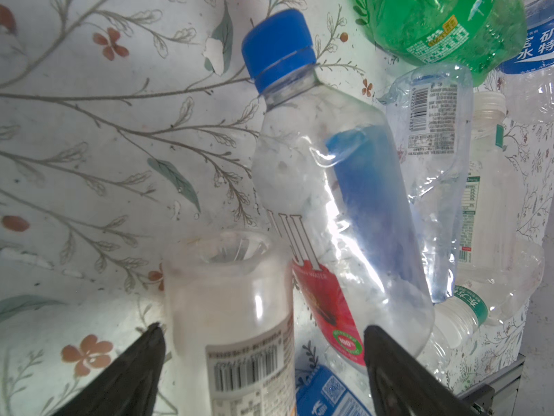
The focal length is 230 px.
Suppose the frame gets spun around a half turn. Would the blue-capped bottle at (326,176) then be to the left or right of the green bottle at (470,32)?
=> right
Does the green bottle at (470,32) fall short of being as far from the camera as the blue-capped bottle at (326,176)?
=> no
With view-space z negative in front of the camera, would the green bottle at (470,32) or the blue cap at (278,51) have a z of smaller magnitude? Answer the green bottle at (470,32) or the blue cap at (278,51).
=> the blue cap
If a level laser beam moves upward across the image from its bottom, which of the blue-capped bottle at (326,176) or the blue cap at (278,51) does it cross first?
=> the blue-capped bottle
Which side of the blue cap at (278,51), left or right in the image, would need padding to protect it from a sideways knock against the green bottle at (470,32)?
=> right
